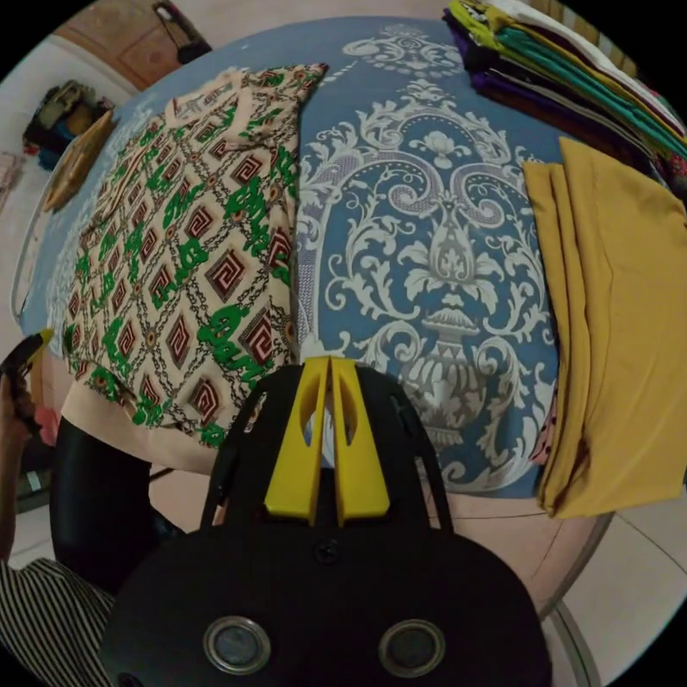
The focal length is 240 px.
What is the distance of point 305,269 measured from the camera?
0.280 meters

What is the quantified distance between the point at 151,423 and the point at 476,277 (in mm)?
484

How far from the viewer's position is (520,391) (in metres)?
0.223

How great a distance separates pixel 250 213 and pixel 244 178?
0.078m

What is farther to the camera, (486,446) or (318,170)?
(318,170)

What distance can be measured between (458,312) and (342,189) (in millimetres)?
210

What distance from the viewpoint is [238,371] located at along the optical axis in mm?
269

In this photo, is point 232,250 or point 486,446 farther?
point 232,250

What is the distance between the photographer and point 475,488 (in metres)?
0.226

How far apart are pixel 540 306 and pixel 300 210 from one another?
12.49 inches

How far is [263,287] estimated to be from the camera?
28.3 centimetres

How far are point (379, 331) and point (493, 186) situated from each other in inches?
10.06

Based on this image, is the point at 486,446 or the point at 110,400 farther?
the point at 110,400

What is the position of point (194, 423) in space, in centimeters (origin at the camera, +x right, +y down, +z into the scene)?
(-20.0, 10.4, 27.5)

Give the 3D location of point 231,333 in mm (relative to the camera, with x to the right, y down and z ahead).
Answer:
(-137, -14, 276)

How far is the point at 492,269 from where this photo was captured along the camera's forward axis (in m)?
0.243

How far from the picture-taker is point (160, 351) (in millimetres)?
301

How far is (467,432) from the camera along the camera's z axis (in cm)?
22.6

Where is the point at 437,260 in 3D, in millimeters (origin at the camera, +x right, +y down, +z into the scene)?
(106, -94, 255)

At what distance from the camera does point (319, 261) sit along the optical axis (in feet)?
0.913

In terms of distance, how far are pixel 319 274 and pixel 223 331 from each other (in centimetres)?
13.8
